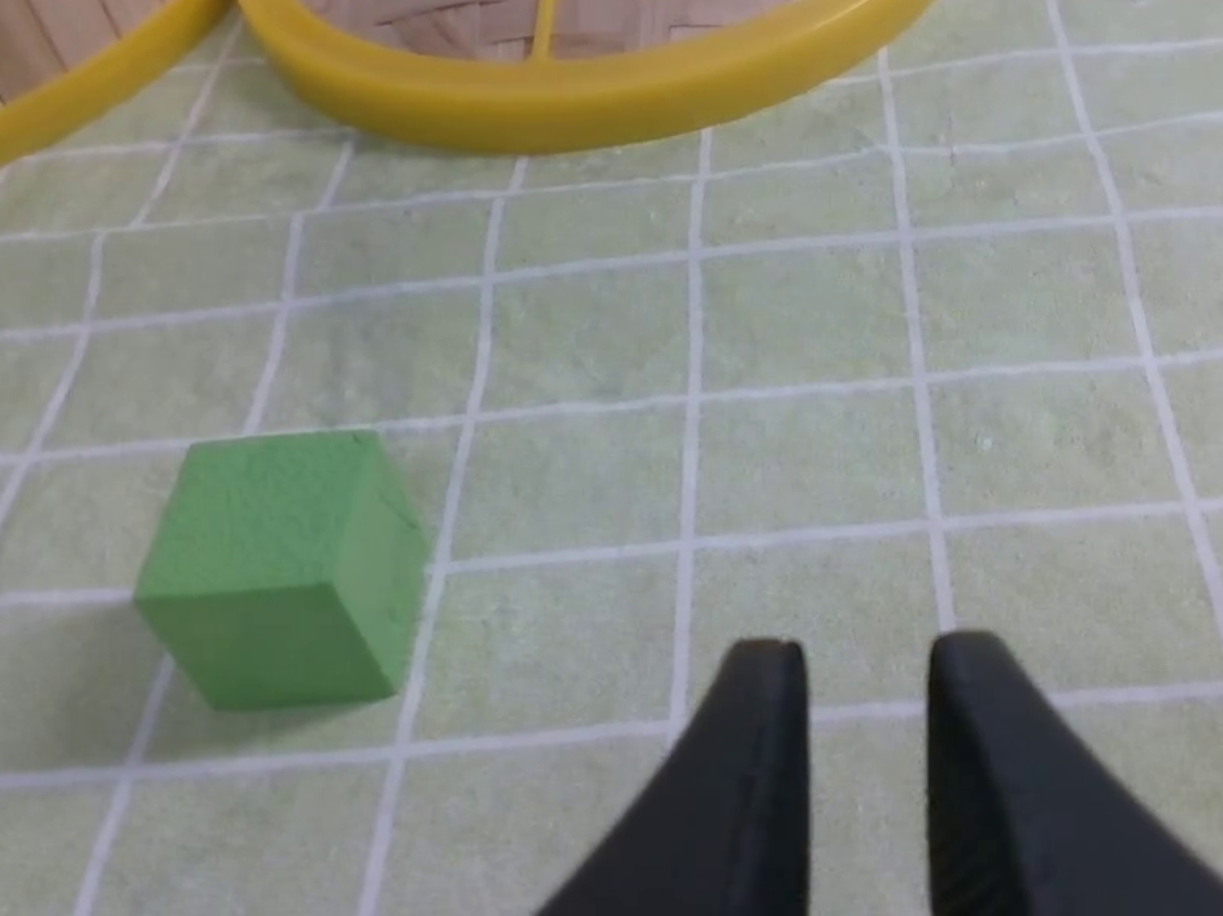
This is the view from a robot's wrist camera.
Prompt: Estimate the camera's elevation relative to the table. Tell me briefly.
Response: It's 21.4 centimetres up.

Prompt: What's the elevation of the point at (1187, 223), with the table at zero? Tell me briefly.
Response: Its height is 0.0 centimetres.

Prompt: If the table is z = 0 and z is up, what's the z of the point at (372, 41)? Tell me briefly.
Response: It's 1.8 centimetres up.

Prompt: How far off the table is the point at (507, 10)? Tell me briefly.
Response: It's 2.2 centimetres up.

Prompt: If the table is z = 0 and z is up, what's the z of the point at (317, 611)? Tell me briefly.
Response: It's 2.7 centimetres up.

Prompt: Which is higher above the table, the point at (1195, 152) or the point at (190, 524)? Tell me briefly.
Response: The point at (190, 524) is higher.

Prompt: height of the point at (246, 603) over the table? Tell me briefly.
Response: It's 3.1 centimetres up.

